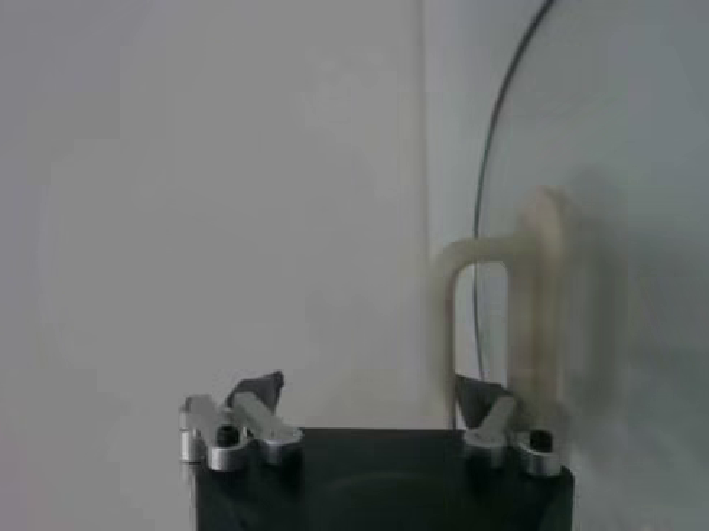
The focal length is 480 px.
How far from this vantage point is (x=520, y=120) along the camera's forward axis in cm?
23.8

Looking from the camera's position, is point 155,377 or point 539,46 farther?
point 155,377

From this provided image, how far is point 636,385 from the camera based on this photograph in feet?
0.551

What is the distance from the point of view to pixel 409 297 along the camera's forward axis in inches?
19.51

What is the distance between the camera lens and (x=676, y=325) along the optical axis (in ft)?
0.480

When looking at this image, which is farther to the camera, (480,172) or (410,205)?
(410,205)

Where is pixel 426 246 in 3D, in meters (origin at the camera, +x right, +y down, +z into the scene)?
(0.072, -0.019, 0.478)

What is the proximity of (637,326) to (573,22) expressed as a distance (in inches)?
4.64

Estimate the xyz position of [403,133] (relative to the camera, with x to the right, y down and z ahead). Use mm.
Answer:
(47, -125, 452)

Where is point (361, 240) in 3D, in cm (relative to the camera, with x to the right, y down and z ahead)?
(0.7, -2.5, 47.7)

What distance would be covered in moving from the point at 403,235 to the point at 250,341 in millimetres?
193

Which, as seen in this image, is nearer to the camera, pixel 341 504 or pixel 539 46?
pixel 341 504

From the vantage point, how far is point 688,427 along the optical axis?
14.6 cm

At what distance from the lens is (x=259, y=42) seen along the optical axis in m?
0.424

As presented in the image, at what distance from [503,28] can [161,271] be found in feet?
1.231

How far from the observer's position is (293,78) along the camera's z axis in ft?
1.424

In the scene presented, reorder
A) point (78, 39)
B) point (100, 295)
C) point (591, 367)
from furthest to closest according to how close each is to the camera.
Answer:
point (100, 295)
point (78, 39)
point (591, 367)

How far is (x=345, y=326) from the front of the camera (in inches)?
19.70

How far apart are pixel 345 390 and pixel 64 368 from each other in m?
0.298

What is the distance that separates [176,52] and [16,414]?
414mm

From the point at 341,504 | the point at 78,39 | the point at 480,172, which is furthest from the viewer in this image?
the point at 78,39

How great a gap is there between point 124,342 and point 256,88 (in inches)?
11.38

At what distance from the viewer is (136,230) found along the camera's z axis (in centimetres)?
46.0
